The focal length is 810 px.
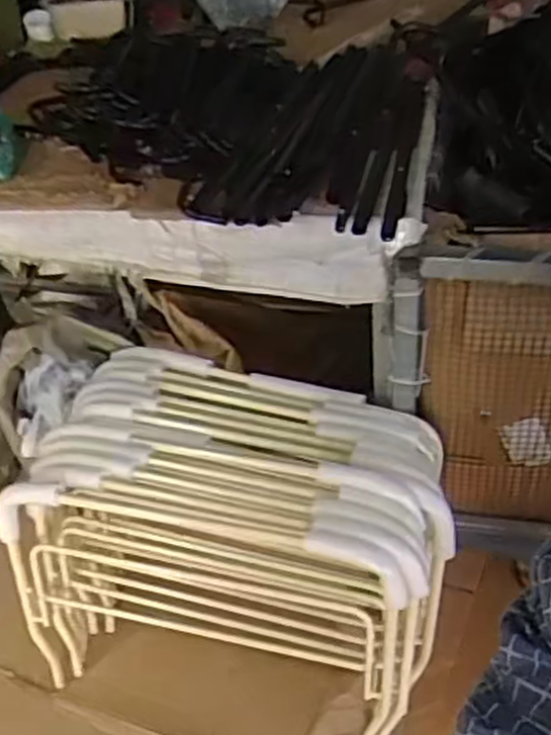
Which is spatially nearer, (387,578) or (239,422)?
(387,578)

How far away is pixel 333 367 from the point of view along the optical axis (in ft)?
6.406

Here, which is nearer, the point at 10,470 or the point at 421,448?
the point at 421,448

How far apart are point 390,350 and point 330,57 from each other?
65.6cm

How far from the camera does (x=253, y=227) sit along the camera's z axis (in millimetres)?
1292

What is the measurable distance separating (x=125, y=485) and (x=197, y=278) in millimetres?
369

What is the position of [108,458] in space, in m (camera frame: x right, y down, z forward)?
(-0.289, 0.161, 1.414)

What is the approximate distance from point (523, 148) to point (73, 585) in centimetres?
115.4

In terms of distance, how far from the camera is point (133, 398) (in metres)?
1.537

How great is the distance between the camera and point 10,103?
1586mm

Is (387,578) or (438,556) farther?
(438,556)

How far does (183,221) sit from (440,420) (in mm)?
577

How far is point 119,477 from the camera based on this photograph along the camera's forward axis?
138.4cm

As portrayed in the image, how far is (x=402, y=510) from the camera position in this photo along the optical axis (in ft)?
4.249

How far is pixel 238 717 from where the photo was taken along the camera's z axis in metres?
1.445

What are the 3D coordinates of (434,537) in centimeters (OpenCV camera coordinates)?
(27.1, 29.0, 134.2)

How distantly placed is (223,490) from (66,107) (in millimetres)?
765

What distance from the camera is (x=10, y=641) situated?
1629mm

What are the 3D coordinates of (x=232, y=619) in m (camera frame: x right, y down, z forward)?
(-0.078, 0.445, 1.392)

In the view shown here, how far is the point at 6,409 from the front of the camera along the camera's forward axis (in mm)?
1601

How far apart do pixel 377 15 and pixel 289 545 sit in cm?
119.6

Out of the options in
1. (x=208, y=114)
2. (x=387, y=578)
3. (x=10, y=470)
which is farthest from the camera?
(x=10, y=470)

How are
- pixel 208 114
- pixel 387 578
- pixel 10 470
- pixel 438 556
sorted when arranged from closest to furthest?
1. pixel 387 578
2. pixel 438 556
3. pixel 208 114
4. pixel 10 470
